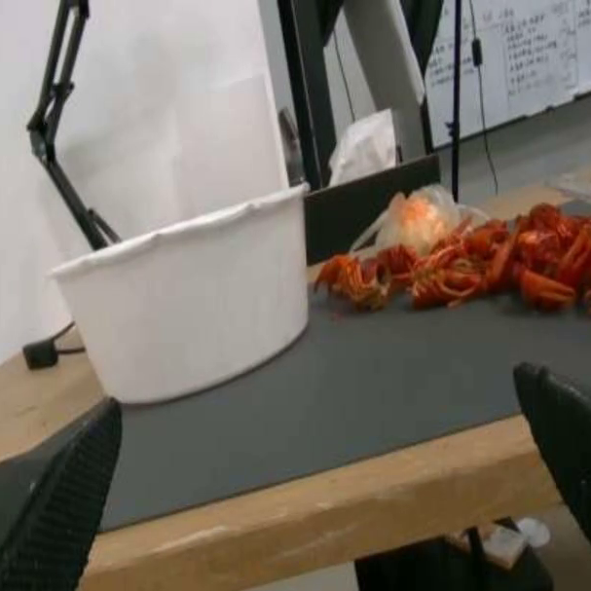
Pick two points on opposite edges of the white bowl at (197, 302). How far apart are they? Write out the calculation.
Physical span: about 18.2 cm
Edge pixels: (83, 341), (305, 267)
Apparent span = sqrt((305 - 83)^2 + (341 - 267)^2) = 234 px
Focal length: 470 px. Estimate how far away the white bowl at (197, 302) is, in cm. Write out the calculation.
Distance = focal length * physical span / apparent span = 470 * 18.2 / 234 = 36.6 cm
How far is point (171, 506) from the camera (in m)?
0.236
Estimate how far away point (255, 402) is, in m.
0.317
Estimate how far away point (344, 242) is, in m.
0.716
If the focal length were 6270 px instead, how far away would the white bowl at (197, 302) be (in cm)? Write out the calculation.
Distance = focal length * physical span / apparent span = 6270 * 18.2 / 234 = 487.7 cm
